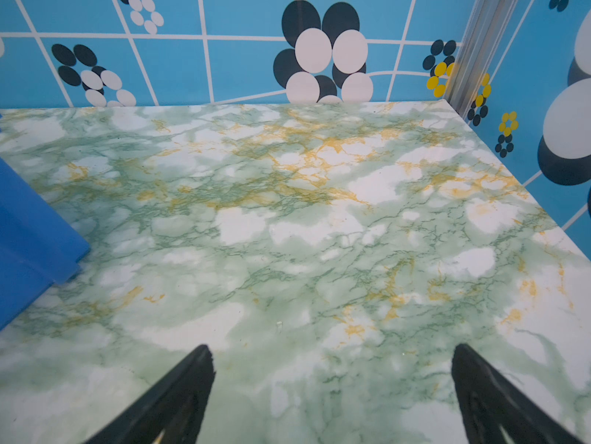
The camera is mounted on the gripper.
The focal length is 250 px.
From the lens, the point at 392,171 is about 278 mm away.
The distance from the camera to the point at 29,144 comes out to 322 mm.
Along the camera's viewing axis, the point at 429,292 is 185 mm out.
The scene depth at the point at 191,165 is 290 mm.
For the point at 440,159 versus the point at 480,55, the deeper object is the point at 480,55.
